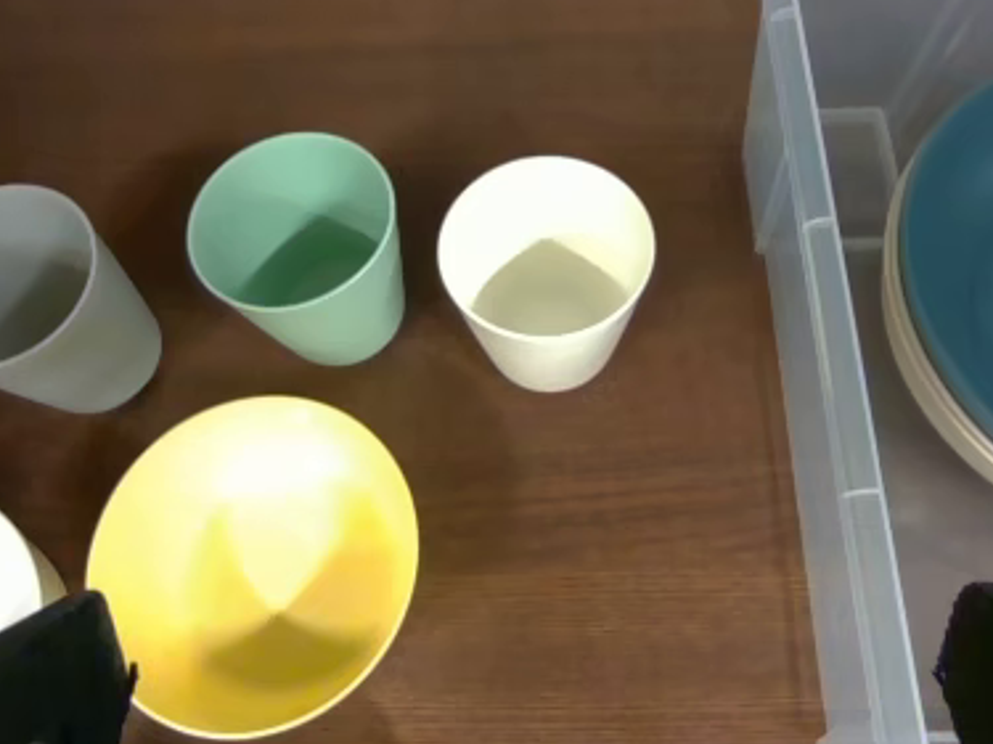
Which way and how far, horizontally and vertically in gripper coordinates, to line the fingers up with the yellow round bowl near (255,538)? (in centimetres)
left 11.8 cm, down 15.9 cm
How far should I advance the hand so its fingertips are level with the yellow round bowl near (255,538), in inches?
8.1 in
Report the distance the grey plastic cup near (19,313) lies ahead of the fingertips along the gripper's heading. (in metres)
0.255 m
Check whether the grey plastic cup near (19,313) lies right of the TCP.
no
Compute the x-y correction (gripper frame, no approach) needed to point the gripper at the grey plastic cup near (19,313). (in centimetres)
left 22.1 cm, down 8.0 cm
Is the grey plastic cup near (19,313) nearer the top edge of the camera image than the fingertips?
yes
